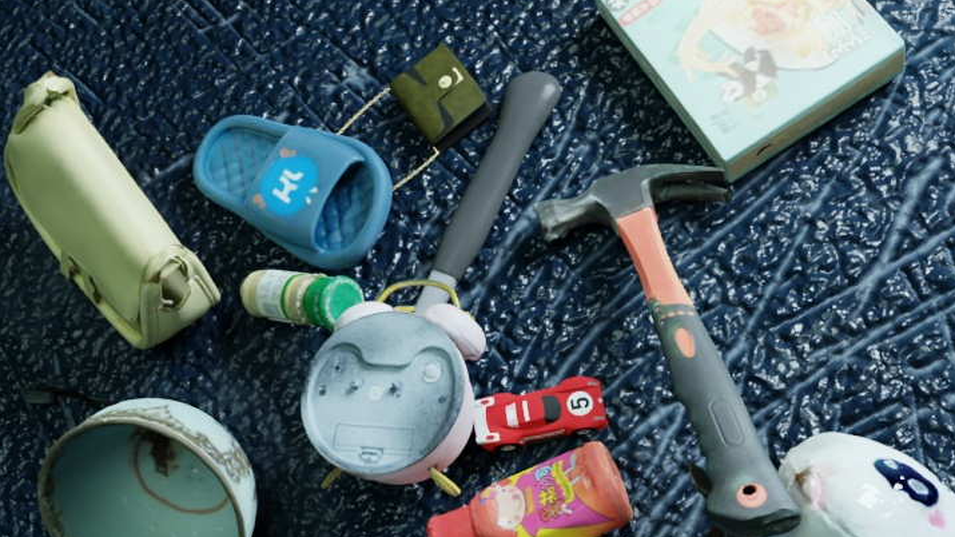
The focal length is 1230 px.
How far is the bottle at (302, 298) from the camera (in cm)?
93.3
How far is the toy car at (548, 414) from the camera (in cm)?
85.8
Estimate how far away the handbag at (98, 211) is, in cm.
96.3
